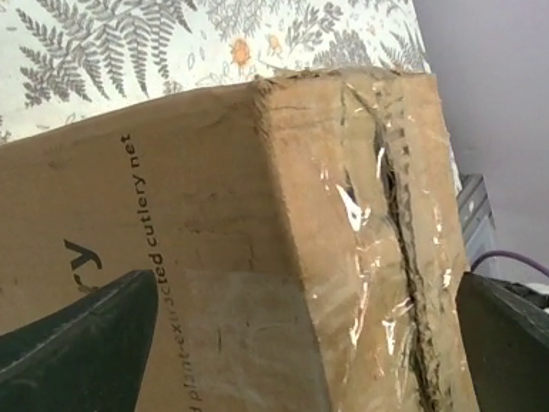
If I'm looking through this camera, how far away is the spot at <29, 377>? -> Roughly 85mm from the viewpoint.
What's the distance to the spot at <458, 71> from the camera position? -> Somewhere near 745mm.
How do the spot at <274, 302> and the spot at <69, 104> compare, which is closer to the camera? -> The spot at <274, 302>, it seems.
